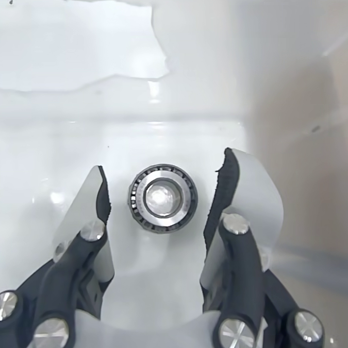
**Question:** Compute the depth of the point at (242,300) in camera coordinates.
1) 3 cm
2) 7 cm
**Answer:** 2

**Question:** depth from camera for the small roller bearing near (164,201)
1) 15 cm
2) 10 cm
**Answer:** 1

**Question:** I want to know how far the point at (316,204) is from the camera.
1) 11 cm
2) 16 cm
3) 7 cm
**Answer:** 1

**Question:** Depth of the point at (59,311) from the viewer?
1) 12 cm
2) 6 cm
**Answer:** 2

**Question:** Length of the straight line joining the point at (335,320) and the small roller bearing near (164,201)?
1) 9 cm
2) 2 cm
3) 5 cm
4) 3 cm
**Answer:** 1

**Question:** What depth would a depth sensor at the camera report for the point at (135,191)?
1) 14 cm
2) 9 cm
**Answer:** 1

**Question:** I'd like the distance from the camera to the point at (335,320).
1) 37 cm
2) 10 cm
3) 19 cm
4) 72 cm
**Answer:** 2

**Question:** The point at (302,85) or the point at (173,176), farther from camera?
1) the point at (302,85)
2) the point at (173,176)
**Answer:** 2

